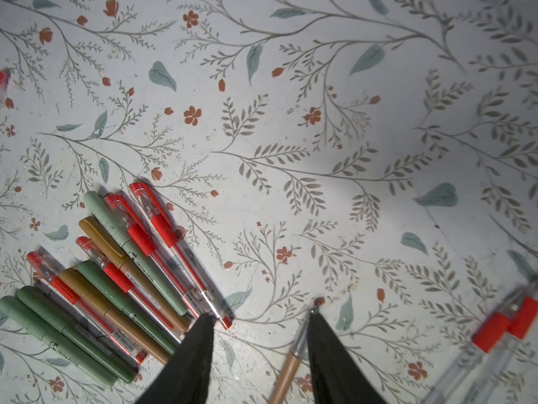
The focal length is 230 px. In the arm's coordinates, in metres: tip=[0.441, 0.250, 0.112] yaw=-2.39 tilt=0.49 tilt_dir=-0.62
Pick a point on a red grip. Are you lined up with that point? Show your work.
Red grip: at (487, 337)
Where the gripper would land: (277, 263)
Error right in the picture ~ 0.161 m
Error up in the picture ~ -0.044 m
Picture right, in the arm's axes = (cos(yaw), sin(yaw)) = (cos(-2.39), sin(-2.39)) = (-0.731, -0.683)
Picture up, in the arm's axes = (-sin(yaw), cos(yaw)) = (0.683, -0.731)
Move = error right * picture right + error up * picture up = 0.161 * (-0.731, -0.683) + (-0.044) * (0.683, -0.731) = (-0.148, -0.078) m
Goal = tip + move = (0.441, 0.250) + (-0.148, -0.078) = (0.293, 0.172) m
Length of the move = sqrt((-0.148)**2 + (-0.078)**2) = 0.167 m
Lined up (within 0.02 m)? 0.167 >= 0.02, so no
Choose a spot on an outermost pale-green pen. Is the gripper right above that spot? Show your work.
Outermost pale-green pen: at (97, 208)
Where the gripper would land: (277, 263)
Error right in the picture ~ -0.163 m
Error up in the picture ~ 0.043 m
Picture right, in the arm's axes = (cos(yaw), sin(yaw)) = (cos(-2.39), sin(-2.39)) = (-0.731, -0.683)
Picture up, in the arm's axes = (-sin(yaw), cos(yaw)) = (0.683, -0.731)
Move = error right * picture right + error up * picture up = -0.163 * (-0.731, -0.683) + 0.043 * (0.683, -0.731) = (0.149, 0.080) m
Goal = tip + move = (0.441, 0.250) + (0.149, 0.080) = (0.590, 0.330) m
Length of the move = sqrt(0.149**2 + 0.080**2) = 0.169 m
Lined up (within 0.02 m)? 0.169 >= 0.02, so no
